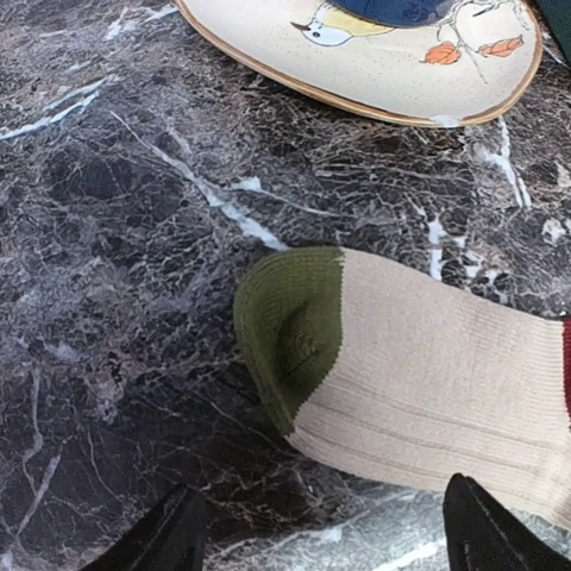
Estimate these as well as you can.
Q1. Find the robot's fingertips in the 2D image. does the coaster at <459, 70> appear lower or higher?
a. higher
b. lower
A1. a

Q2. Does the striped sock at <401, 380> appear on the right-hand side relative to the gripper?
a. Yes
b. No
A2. a

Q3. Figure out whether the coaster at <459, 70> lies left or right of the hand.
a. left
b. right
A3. b

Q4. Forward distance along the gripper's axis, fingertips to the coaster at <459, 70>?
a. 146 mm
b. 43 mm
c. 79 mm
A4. a

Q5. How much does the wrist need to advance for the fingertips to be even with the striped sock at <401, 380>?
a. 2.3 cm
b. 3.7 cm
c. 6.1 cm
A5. c

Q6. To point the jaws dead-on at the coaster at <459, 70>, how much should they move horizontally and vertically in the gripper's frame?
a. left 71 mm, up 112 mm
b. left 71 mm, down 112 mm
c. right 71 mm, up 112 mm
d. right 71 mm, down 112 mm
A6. c

